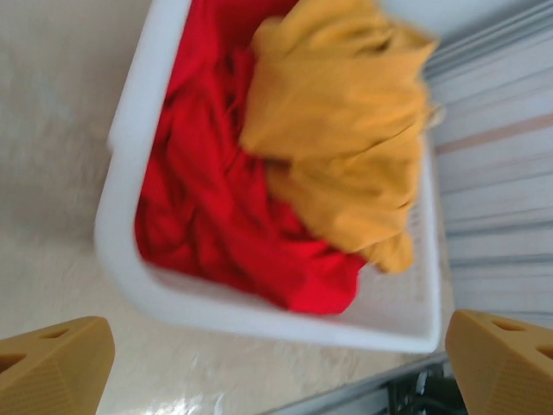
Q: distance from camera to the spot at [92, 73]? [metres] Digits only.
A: 0.231
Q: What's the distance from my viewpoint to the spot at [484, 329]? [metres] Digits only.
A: 0.078
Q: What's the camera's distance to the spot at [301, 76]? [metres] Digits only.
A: 0.208
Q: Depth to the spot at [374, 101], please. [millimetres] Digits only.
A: 211
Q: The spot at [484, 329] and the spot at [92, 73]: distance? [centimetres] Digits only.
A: 26.2
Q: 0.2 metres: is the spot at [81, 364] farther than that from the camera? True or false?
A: false
